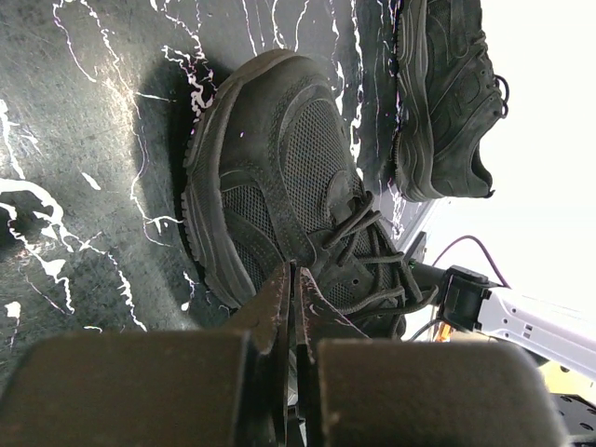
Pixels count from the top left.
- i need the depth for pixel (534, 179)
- 0.708 meters
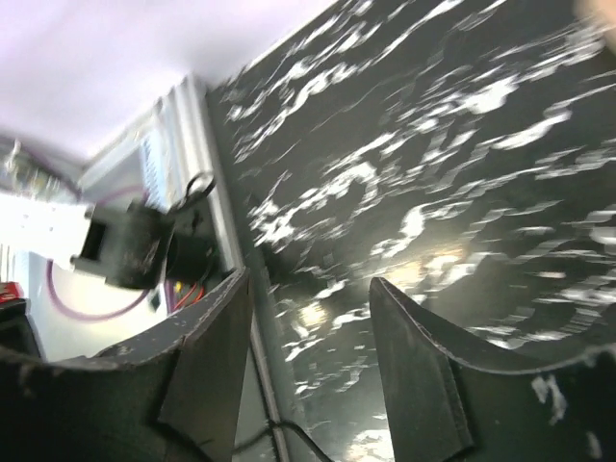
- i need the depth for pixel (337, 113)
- 0.436 meters
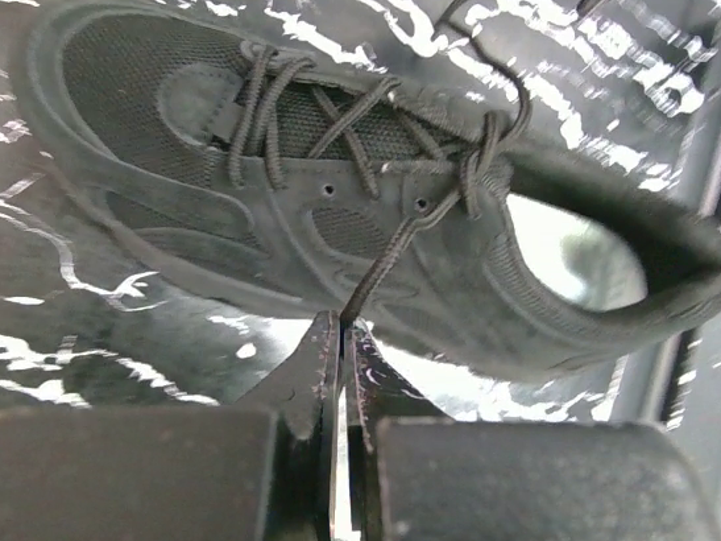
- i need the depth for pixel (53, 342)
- 0.215 meters
